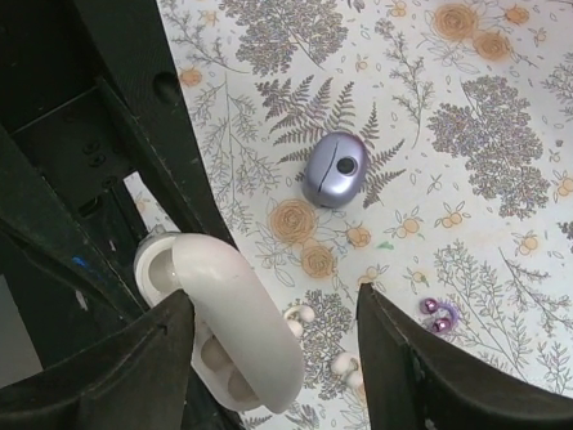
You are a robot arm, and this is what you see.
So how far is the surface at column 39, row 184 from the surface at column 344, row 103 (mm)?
357 mm

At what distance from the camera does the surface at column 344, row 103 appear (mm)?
459 mm

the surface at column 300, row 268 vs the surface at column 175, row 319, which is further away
The surface at column 300, row 268

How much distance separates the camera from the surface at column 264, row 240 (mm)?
431 mm

